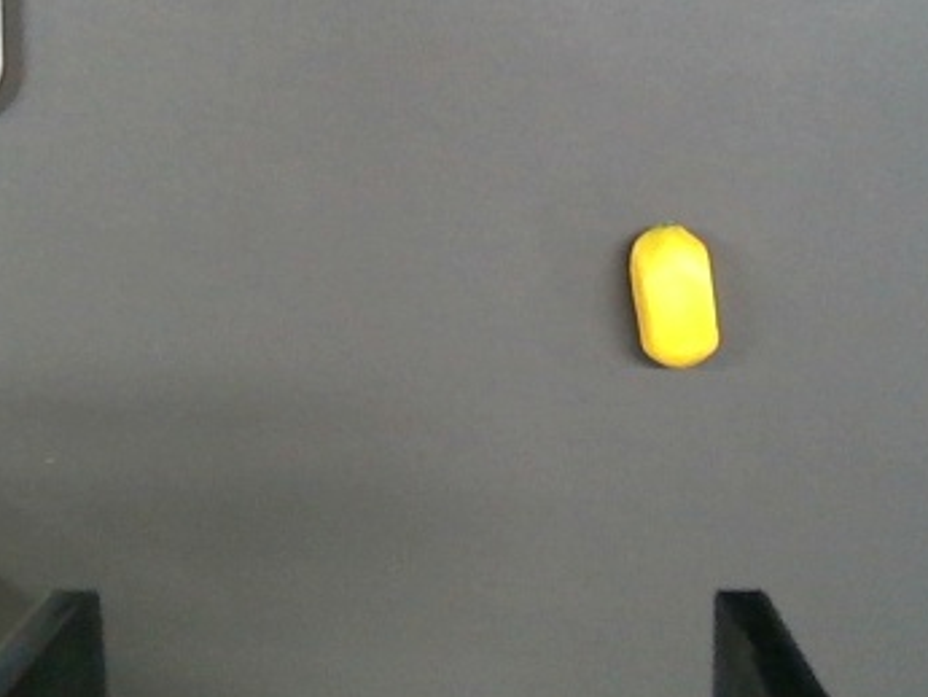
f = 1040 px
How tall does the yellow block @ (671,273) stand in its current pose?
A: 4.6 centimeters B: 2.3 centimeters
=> A
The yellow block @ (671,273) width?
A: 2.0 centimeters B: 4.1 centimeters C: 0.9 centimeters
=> B
